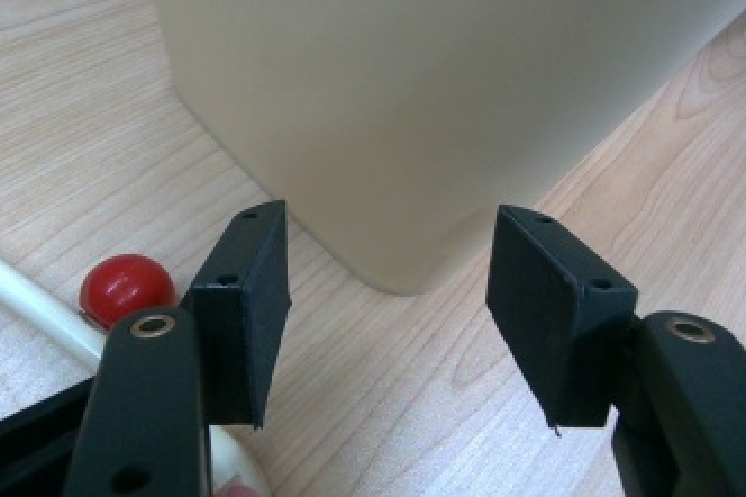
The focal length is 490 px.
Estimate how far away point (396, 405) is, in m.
0.15
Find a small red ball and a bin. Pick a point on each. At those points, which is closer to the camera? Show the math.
Small red ball: pixel (126, 288), depth ≈ 13.2 cm
Bin: pixel (432, 93), depth ≈ 9.7 cm
Compare the depths: 9.7 < 13.2
Closer to the camera: bin
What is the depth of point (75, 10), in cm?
20.4
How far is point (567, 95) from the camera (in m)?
0.08
